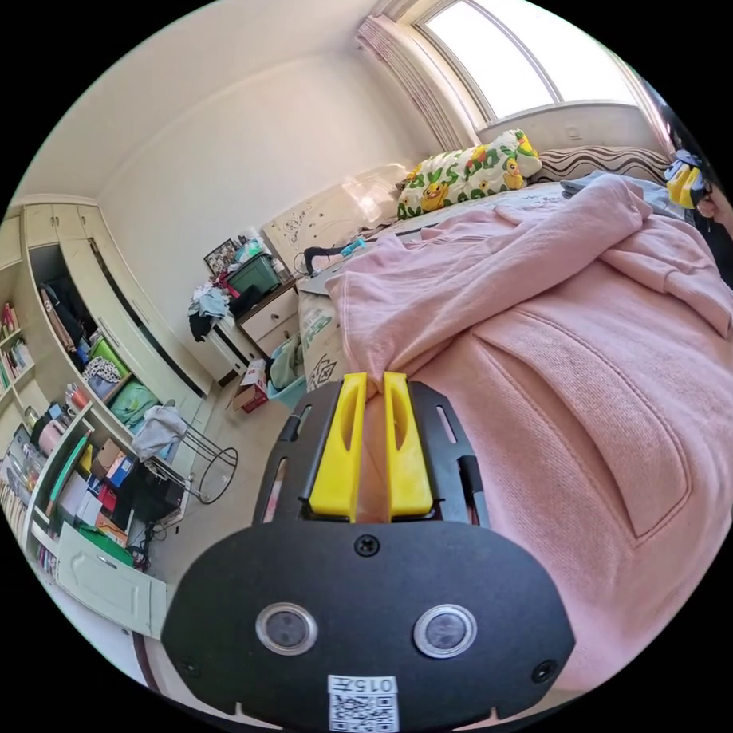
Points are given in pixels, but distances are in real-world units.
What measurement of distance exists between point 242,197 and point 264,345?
169.7 centimetres

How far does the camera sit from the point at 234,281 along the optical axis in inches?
70.73

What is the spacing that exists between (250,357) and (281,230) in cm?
136.6

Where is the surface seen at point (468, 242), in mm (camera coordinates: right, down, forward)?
(200, -246, 376)

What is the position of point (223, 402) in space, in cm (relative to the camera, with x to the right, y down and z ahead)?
(-157.7, 38.8, 216.4)

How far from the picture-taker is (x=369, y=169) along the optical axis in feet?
6.595

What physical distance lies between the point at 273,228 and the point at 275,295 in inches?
35.56

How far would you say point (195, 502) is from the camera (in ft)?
3.677

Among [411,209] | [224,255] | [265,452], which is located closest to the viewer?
[265,452]

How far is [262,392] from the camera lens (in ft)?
5.228

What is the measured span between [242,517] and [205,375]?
208.8 centimetres

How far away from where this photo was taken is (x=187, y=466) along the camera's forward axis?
145.7 cm

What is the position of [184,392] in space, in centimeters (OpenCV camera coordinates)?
(-192.5, 25.9, 190.2)

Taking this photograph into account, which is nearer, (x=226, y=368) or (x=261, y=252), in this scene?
(x=261, y=252)

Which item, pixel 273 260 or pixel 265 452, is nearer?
pixel 265 452

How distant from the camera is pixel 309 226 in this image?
6.820ft

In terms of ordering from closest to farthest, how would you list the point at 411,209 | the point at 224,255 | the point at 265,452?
the point at 265,452 → the point at 411,209 → the point at 224,255

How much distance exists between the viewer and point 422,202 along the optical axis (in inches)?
57.26

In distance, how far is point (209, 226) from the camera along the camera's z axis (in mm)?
1821

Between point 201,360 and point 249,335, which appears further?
point 201,360

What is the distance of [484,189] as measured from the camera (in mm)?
1058

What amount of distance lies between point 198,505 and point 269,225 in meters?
2.600

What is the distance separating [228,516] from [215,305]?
1.652m
